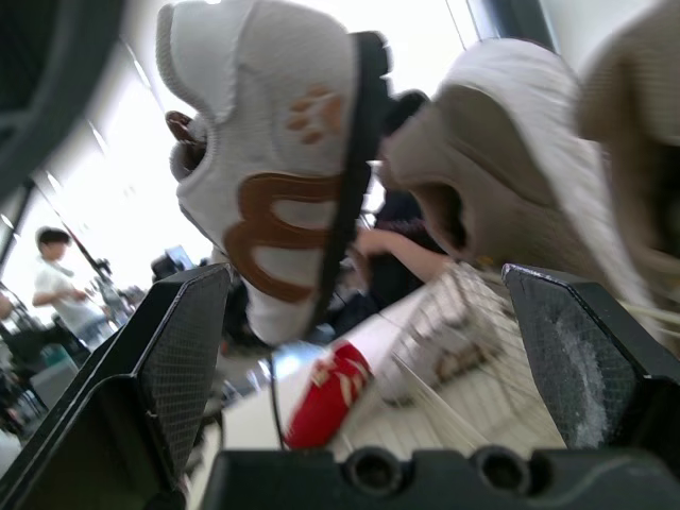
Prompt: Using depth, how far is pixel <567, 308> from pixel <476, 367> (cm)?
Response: Approximately 44.6 cm

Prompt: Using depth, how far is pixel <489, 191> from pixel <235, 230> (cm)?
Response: Approximately 13.5 cm

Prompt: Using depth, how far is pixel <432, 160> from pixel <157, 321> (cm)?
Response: Approximately 19.0 cm

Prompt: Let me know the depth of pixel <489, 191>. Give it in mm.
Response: Approximately 224 mm

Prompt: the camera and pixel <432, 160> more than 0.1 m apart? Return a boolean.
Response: True

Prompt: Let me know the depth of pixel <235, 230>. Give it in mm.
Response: Approximately 181 mm

